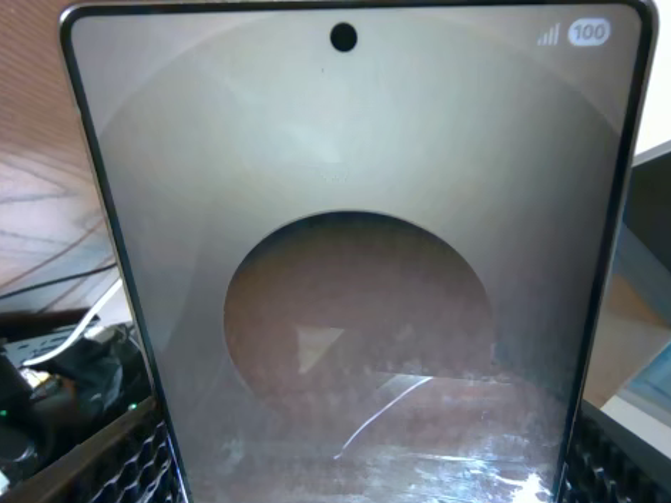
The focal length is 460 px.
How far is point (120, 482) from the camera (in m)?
0.082
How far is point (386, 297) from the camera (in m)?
0.085
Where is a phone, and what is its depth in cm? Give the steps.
Pixel: (362, 154)
Endpoints: (118, 257), (608, 255)
Size in pixels = sqrt((608 - 118)^2 + (257 - 255)^2) = 490 px
Physical size ≈ 8.7 cm
Depth = focal length * physical size / size in pixels = 460 * 8.7 / 490 = 8.2 cm
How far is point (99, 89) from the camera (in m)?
0.071
